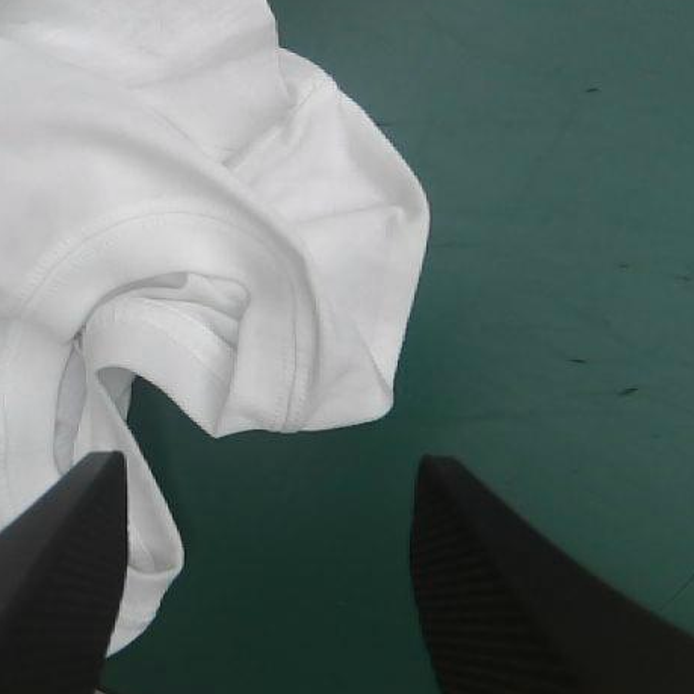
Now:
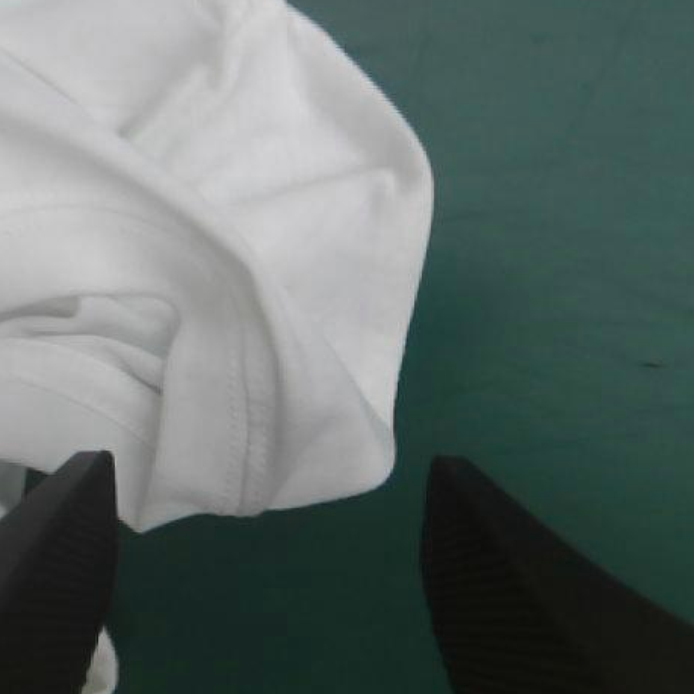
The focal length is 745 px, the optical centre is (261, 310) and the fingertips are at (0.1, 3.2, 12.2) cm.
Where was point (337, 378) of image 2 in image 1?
[356, 341]
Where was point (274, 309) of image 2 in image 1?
[318, 288]
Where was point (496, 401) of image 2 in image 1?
[468, 379]
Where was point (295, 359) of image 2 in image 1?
[330, 322]
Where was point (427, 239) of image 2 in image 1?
[423, 254]
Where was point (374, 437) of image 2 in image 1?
[377, 383]
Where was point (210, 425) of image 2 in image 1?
[269, 364]
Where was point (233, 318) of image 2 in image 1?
[289, 294]
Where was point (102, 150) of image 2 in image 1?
[211, 173]
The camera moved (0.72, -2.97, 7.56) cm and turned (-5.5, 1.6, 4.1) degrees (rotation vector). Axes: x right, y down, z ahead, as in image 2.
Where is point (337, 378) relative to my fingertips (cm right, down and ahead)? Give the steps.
In image 1: (356, 341)
Lens distortion: small
Without the rotation = (356, 341) rotated by (5.5, -1.6, -4.1) degrees = (334, 263)
Parallax in y = 263 - 378 = -115 px
Pixels from centre = 263 - 310 = -47 px
Depth = (focal length * move down - pixels from centre * move ahead) / parallax = (745 * (-2.97) - (-47) * 7.56) / (-115) = (-2212.65 - (-355.32)) / (-115) = -1857.33 / (-115) = 16.2 cm
Right of the camera = (x - centre x) * depth / focal length = (337 - 261) * 16.2 / 745 = 1.7 cm
Down from the camera = (y - centre y) * depth / focal length = (378 - 310) * 16.2 / 745 = 1.5 cm
Offset = (right, down, depth) - fingertips = (1.7, 1.5, 16.2) - (0.1, 3.2, 12.2) = (1.6, -1.7, 4.0) cm
Between the fingers? no
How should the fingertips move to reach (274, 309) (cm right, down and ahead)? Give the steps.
In image 1: (318, 288)
Lens distortion: small
Without the rotation = (318, 288) rotated by (5.5, -1.6, -4.1) degrees = (293, 213)
Parallax in y = 213 - 309 = -96 px
Pixels from centre = 213 - 310 = -97 px
Depth = (focal length * move down - pixels from centre * move ahead) / parallax = (745 * (-2.97) - (-97) * 7.56) / (-96) = (-2212.65 - (-733.32)) / (-96) = -1479.33 / (-96) = 15.4 cm
Right of the camera = (x - centre x) * depth / focal length = (274 - 261) * 15.4 / 745 = 0.3 cm
Down from the camera = (y - centre y) * depth / focal length = (309 - 310) * 15.4 / 745 = 0.0 cm
Offset = (right, down, depth) - fingertips = (0.3, 0.0, 15.4) - (0.1, 3.2, 12.2) = (0.2, -3.2, 3.2) cm
Between the fingers? no
